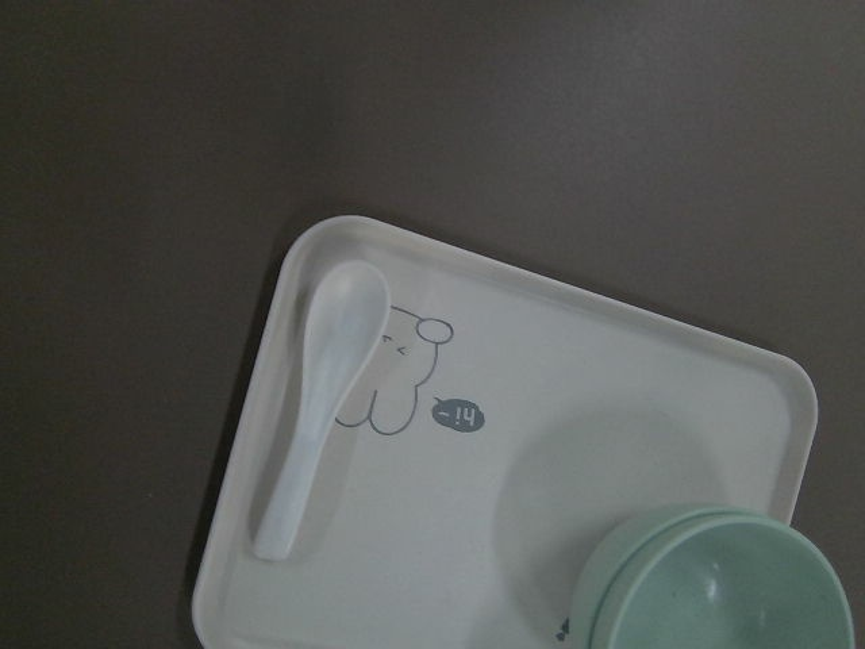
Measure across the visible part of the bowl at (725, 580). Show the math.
Real size ≈ 12.6 cm
Edge pixels: (612, 581), (838, 581)
Size in pixels = 838 - 612 = 226 px
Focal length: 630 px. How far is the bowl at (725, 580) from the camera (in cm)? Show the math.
Depth = focal length · real size / size in pixels = 630 · 12.6 / 226 = 35.1 cm
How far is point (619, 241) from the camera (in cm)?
38.1
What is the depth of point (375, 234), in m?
0.35
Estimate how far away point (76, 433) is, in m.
0.33
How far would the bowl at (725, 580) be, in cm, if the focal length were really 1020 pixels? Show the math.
Depth = focal length · real size / size in pixels = 1020 · 12.6 / 226 = 56.9 cm
